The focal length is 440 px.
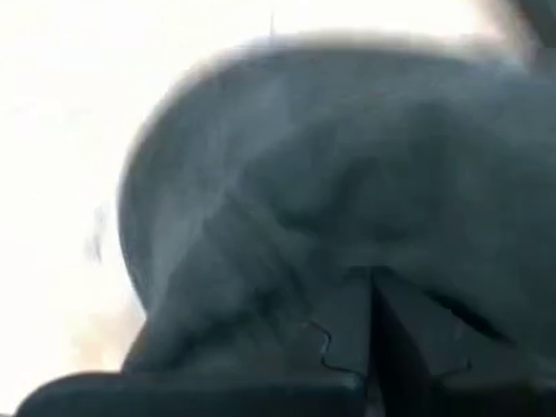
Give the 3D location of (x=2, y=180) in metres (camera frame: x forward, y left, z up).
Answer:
(0.203, 0.120, 0.012)

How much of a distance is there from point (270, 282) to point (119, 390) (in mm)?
74

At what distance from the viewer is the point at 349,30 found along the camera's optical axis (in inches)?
8.20

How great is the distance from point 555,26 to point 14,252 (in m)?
0.28

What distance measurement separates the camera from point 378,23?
8.23 inches

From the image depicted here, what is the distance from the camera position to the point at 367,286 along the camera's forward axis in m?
0.09

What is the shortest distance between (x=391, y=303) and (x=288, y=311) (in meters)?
0.03

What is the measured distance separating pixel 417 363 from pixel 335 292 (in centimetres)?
2.6

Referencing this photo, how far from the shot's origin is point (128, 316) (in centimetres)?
20.6

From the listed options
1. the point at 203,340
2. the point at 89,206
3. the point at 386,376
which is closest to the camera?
the point at 386,376

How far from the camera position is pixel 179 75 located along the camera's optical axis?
0.674ft

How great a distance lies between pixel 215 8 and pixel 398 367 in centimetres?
18.5

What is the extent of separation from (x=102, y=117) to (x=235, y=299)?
0.13m

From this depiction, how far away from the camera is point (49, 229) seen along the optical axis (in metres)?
0.20

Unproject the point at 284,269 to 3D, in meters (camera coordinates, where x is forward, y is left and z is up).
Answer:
(0.110, -0.002, -0.015)

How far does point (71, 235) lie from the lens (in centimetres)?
20.4

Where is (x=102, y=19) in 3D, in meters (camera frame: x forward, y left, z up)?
(0.204, 0.078, 0.085)

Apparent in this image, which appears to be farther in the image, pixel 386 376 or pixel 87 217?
pixel 87 217

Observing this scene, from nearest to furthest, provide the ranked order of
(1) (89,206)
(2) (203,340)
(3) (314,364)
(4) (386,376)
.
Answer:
(3) (314,364) → (4) (386,376) → (2) (203,340) → (1) (89,206)

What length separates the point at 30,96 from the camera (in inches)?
7.99

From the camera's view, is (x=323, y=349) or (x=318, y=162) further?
(x=318, y=162)

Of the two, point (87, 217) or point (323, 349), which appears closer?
point (323, 349)

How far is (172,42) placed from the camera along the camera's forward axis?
0.20m
